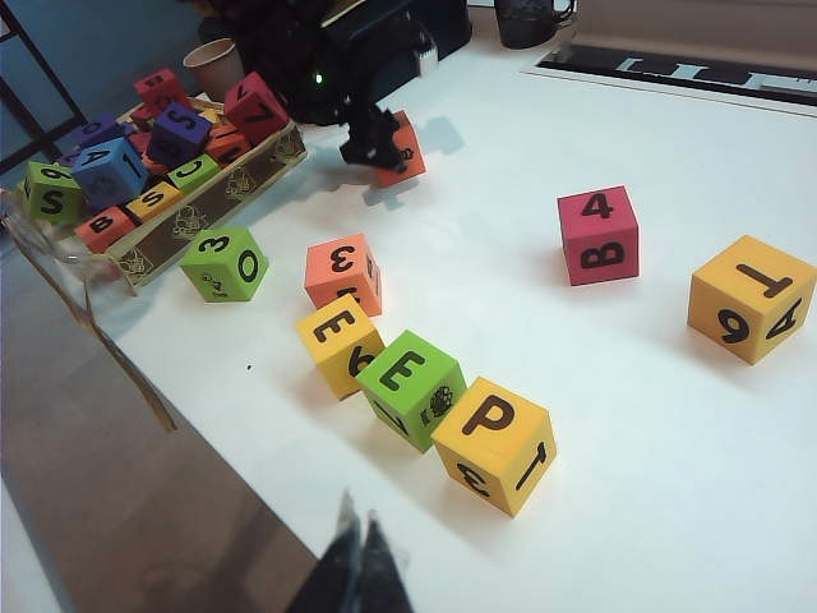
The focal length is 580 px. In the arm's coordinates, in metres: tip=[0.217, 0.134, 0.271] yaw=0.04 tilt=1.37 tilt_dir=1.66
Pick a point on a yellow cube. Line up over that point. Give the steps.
Yellow cube: at (749, 294)
Where the gripper would land: below the image
Error right in the image ≈ 0.163 m
Error up in the image ≈ 0.219 m
Image right, in the arm's axes = (cos(yaw), sin(yaw)) = (cos(0.04), sin(0.04)) = (0.999, 0.040)
Image up, in the arm's axes = (-sin(yaw), cos(yaw)) = (-0.040, 0.999)
Move = error right * image right + error up * image up = 0.163 * (0.999, 0.040) + 0.219 * (-0.040, 0.999) = (0.154, 0.225) m
New position = tip + move = (0.217, 0.134) + (0.154, 0.225) = (0.371, 0.359) m
Length of the move = sqrt(0.154^2 + 0.225^2) = 0.273 m
Lined up to begin with (within 0.02 m)? 0.273 >= 0.02, so no
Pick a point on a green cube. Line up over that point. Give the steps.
Green cube: at (412, 382)
Where the gripper would land: below the image
Error right in the image ≈ -0.046 m
Error up in the image ≈ 0.192 m
Image right, in the arm's axes = (cos(yaw), sin(yaw)) = (cos(0.04), sin(0.04)) = (0.999, 0.040)
Image up, in the arm's axes = (-sin(yaw), cos(yaw)) = (-0.040, 0.999)
Move = error right * image right + error up * image up = -0.046 * (0.999, 0.040) + 0.192 * (-0.040, 0.999) = (-0.054, 0.190) m
New position = tip + move = (0.217, 0.134) + (-0.054, 0.190) = (0.163, 0.324) m
Length of the move = sqrt((-0.054)^2 + 0.190^2) = 0.198 m
Lined up to begin with (within 0.02 m)? 0.198 >= 0.02, so no
